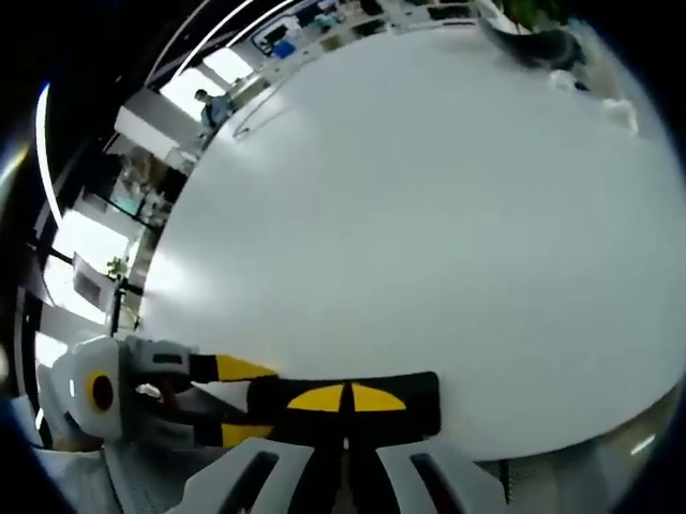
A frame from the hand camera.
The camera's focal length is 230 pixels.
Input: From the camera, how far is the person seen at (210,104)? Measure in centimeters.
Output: Around 167.9 cm
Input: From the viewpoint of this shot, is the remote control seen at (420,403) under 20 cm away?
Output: Yes
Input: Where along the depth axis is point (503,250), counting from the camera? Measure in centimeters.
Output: Around 11.6 cm
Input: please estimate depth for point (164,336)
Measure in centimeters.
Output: Around 33.5 cm
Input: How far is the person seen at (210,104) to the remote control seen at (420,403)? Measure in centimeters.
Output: Around 302.7 cm
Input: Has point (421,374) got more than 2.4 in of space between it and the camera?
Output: Yes
